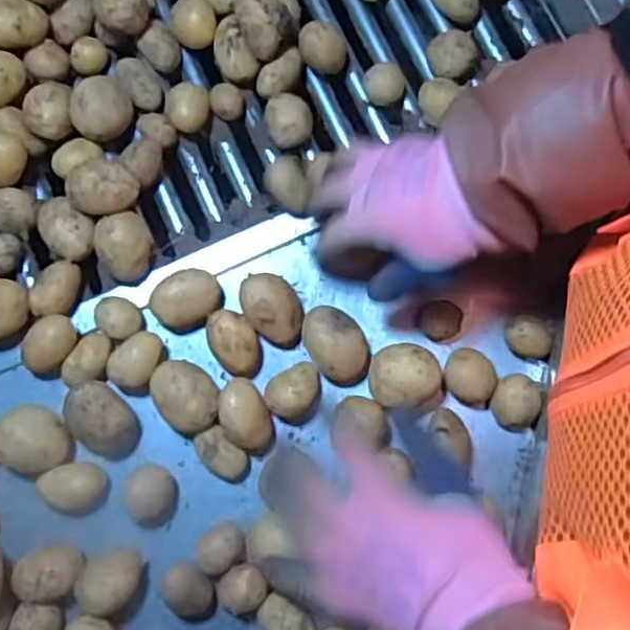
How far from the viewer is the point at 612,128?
1.165 ft

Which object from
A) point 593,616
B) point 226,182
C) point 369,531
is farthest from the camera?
point 226,182

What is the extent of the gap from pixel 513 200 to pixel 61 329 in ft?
1.079

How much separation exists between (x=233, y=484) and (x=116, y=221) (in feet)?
0.708

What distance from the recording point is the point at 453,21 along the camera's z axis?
0.568 meters

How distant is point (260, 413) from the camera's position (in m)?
0.504

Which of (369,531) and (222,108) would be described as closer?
(369,531)

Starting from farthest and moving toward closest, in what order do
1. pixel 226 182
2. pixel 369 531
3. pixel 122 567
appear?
1. pixel 226 182
2. pixel 122 567
3. pixel 369 531

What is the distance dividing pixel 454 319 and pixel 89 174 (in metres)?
0.293

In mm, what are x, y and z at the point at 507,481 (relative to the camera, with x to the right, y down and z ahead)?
(142, 121, 524)

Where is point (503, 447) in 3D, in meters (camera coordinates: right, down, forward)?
(0.141, 0.097, 0.529)

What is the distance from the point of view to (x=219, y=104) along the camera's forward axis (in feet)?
1.801

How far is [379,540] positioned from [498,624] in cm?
8.1

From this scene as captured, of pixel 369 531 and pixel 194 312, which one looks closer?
pixel 369 531

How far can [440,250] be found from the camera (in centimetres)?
42.3

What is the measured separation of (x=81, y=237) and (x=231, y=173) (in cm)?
13.2

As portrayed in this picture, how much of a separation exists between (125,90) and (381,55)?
8.44 inches

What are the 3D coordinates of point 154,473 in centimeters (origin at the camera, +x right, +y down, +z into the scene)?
(-11.5, 11.1, 50.3)

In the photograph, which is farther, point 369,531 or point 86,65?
point 86,65

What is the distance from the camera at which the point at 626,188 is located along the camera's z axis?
37.5 centimetres

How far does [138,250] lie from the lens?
0.520 metres

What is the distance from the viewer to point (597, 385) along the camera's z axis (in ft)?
1.061

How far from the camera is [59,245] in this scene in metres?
0.517
